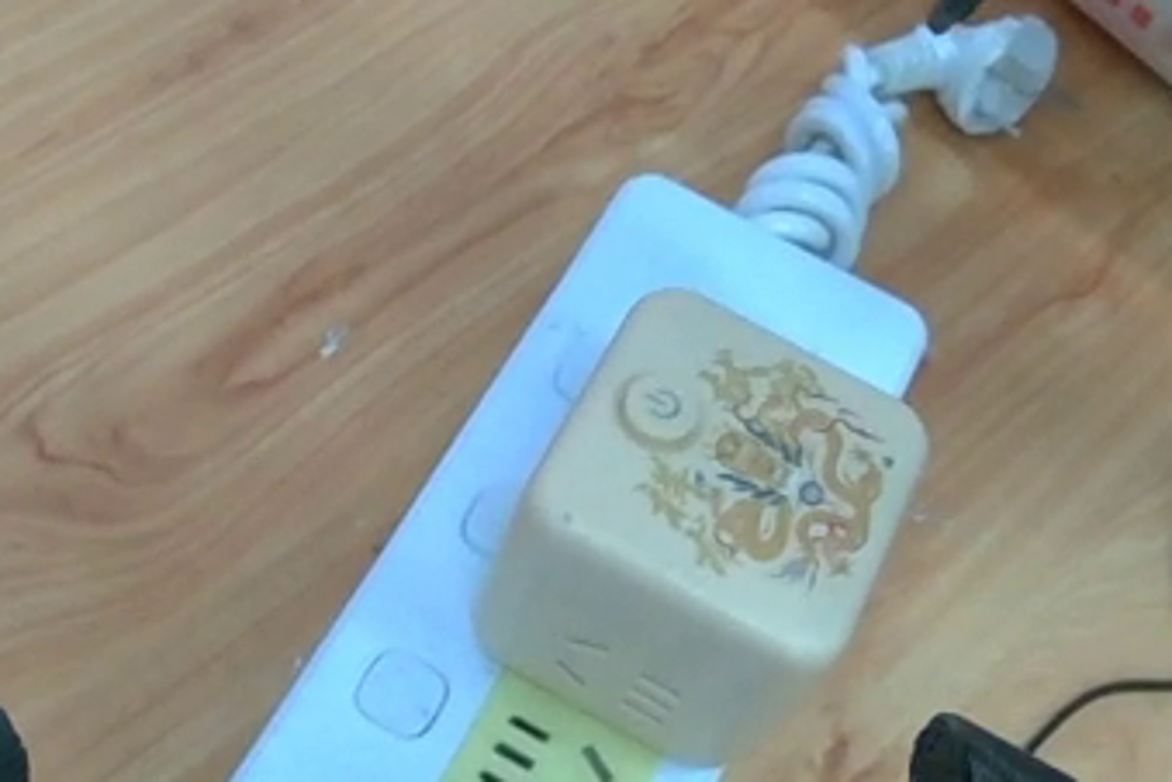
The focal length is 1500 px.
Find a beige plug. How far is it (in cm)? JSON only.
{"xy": [727, 472], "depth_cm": 24.2}
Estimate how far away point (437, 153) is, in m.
0.38
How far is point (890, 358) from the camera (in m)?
0.33
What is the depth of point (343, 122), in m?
0.38
